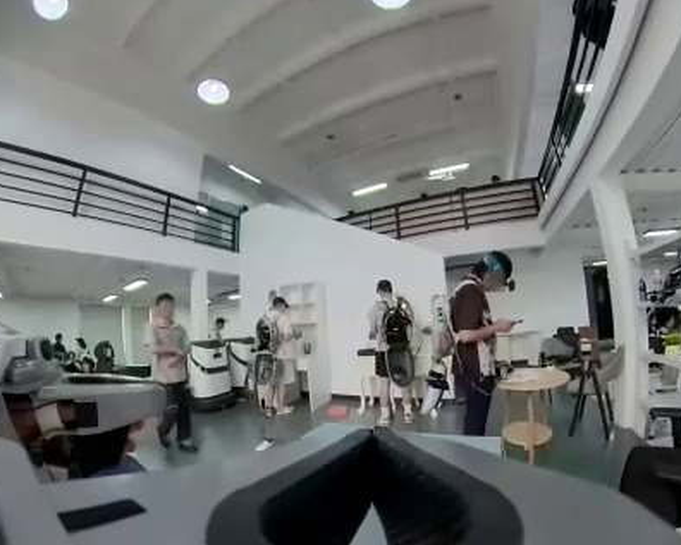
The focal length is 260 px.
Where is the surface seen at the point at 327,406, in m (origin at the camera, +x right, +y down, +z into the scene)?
(-0.219, 1.909, 3.440)

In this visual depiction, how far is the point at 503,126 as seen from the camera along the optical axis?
5714 millimetres

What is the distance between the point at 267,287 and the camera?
464.6cm

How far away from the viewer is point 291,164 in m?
7.180

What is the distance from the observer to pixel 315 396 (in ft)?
11.344

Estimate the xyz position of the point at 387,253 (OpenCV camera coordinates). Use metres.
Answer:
(0.669, -0.276, 3.672)

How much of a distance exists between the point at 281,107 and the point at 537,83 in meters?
5.486

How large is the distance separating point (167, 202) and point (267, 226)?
1.870 m

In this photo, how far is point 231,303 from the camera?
24.200 ft

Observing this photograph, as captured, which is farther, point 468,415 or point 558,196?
point 558,196

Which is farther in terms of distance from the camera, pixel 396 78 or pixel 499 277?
pixel 396 78

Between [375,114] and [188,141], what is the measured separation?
4231 millimetres

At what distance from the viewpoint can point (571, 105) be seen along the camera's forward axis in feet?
7.033

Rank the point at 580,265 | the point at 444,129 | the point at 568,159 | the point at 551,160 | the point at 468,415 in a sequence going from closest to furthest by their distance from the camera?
the point at 468,415 < the point at 568,159 < the point at 551,160 < the point at 580,265 < the point at 444,129

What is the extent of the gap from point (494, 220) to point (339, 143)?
458.6cm

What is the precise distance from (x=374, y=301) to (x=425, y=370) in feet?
4.017

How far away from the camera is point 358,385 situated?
11.844 ft

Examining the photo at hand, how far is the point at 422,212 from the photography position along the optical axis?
5.213 metres

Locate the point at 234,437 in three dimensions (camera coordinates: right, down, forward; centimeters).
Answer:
(-123.5, 180.6, 251.5)

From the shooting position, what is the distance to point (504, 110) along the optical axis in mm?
5036

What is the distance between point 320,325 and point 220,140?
4689 millimetres

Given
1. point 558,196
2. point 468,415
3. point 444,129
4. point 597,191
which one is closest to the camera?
point 468,415

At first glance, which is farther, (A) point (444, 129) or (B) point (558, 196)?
(A) point (444, 129)
